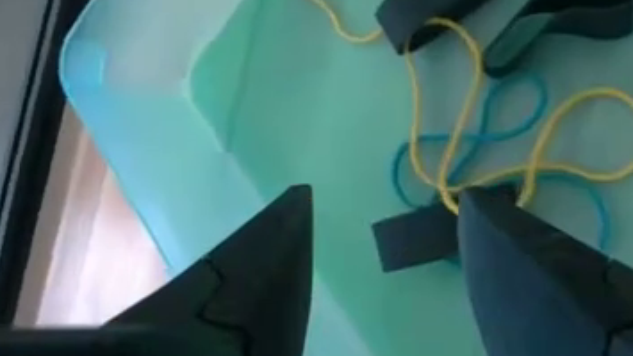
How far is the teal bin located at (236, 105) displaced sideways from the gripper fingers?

60 mm to the left.

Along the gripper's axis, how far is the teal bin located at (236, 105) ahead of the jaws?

174 mm.

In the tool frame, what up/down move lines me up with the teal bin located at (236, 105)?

41 mm down.

